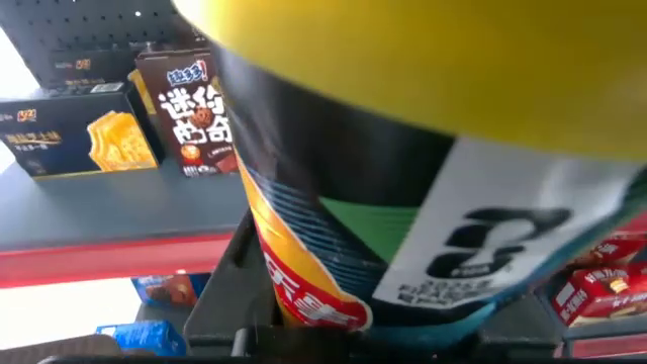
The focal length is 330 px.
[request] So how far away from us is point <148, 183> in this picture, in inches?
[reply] That's 15.8 inches.
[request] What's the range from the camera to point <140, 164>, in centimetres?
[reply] It's roughly 41.4 centimetres from the lens.
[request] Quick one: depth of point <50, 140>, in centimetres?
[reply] 38.0 centimetres or so.
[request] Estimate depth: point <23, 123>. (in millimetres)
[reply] That's 364 millimetres.
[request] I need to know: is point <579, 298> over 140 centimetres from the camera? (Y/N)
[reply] N
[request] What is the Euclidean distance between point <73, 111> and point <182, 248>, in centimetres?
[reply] It's about 19.7 centimetres.
